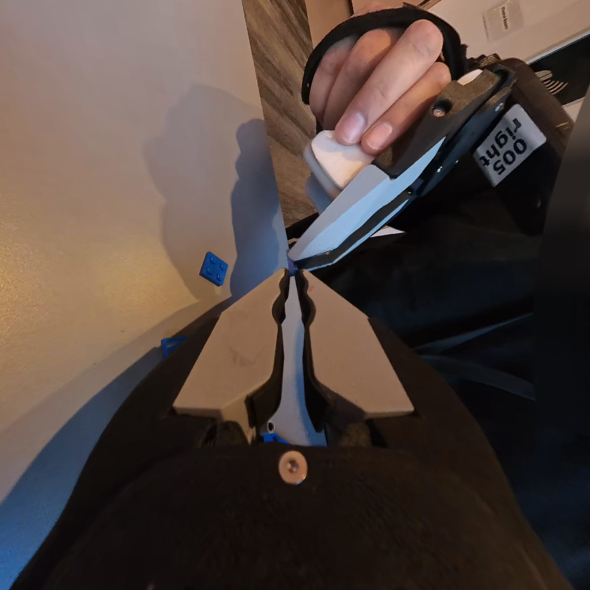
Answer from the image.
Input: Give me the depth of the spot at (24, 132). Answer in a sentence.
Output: The spot at (24, 132) lies at roughly 94 mm from the camera.
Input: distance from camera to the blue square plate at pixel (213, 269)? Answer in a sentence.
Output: The z-distance from the camera to the blue square plate at pixel (213, 269) is 153 mm.
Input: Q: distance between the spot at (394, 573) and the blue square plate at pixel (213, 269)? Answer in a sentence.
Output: The segment joining the spot at (394, 573) and the blue square plate at pixel (213, 269) has a length of 145 mm.
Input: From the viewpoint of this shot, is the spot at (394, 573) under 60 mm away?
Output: yes
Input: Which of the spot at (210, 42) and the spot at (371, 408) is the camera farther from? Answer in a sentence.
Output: Between the spot at (210, 42) and the spot at (371, 408), the object deeper in the scene is the spot at (210, 42).
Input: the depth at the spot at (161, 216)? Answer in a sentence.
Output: From where the picture was taken, the spot at (161, 216) is about 135 mm away.
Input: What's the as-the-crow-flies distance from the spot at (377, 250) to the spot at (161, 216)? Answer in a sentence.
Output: The spot at (377, 250) and the spot at (161, 216) sit about 262 mm from each other.
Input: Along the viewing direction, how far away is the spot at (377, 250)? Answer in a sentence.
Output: Measured from the camera, the spot at (377, 250) is 324 mm away.
